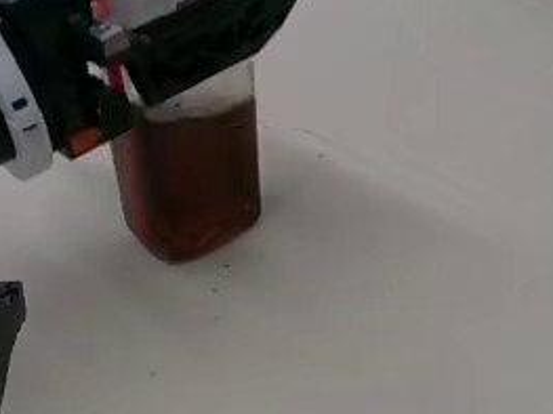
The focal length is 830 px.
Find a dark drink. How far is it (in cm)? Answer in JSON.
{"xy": [186, 171], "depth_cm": 34.7}
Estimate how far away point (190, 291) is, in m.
0.357
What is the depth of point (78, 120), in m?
0.308
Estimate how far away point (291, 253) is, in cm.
36.9
